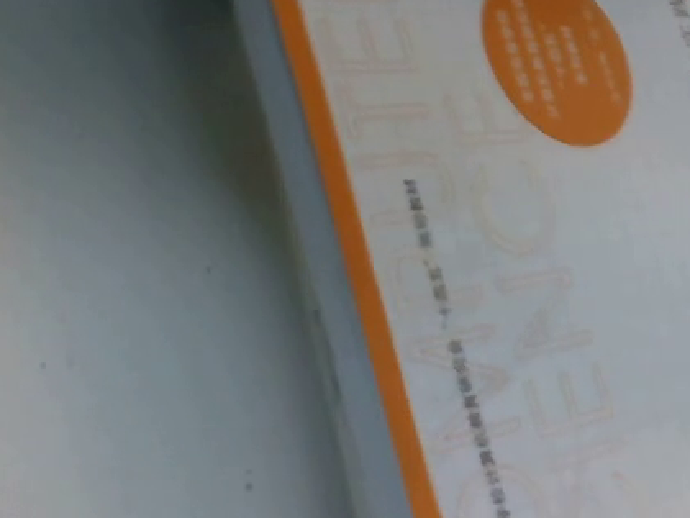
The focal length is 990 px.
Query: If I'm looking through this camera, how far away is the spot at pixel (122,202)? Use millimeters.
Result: 262 millimeters
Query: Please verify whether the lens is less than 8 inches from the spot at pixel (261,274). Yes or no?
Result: no
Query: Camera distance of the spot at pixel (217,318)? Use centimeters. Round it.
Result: 26 centimeters
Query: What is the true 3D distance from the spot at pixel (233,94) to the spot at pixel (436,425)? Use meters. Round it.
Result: 0.12 meters
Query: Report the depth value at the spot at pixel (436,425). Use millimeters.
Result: 224 millimeters
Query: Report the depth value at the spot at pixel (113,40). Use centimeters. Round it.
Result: 28 centimeters
